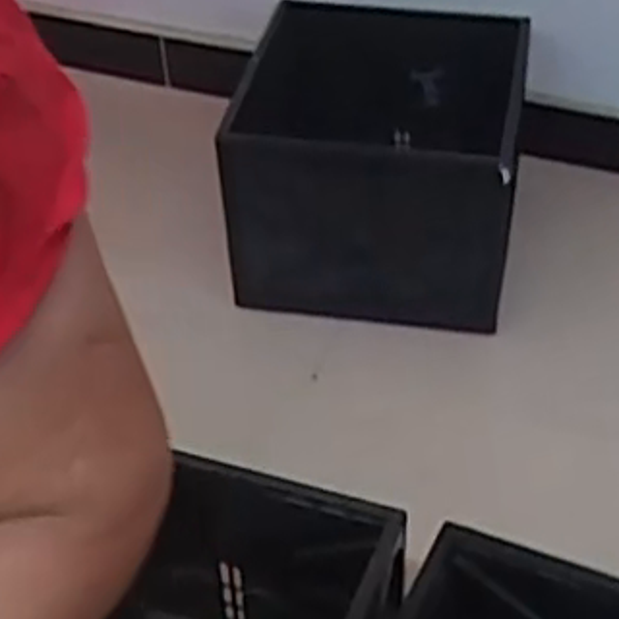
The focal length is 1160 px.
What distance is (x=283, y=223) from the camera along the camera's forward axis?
5.452ft

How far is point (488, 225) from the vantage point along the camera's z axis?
67.04 inches

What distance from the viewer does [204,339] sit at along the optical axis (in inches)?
66.54

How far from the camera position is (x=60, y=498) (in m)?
0.41

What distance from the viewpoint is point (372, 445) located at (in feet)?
5.70

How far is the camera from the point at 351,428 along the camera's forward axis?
5.652ft

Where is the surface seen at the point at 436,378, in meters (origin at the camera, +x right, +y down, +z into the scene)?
(0.192, 0.104, 1.754)

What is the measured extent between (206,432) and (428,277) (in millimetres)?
402

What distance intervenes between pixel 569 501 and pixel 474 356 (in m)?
0.26

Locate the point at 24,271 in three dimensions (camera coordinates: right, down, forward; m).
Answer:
(-0.087, -0.011, 0.362)

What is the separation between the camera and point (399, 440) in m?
1.73

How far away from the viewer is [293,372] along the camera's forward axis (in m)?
1.72

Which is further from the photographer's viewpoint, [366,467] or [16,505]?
[366,467]

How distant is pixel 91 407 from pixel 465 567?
2.667ft

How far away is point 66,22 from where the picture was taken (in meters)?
2.16

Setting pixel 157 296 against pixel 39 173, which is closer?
pixel 39 173

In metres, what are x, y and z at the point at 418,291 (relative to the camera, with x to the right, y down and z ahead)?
(0.166, -0.028, 1.753)

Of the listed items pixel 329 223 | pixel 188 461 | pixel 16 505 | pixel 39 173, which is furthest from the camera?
pixel 329 223

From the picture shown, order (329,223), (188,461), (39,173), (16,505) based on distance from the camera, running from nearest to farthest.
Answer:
1. (39,173)
2. (16,505)
3. (188,461)
4. (329,223)

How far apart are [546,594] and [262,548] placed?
0.31m

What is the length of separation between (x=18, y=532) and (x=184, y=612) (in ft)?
3.37

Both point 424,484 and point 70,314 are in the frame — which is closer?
point 70,314

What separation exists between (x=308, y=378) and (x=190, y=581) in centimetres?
42.7
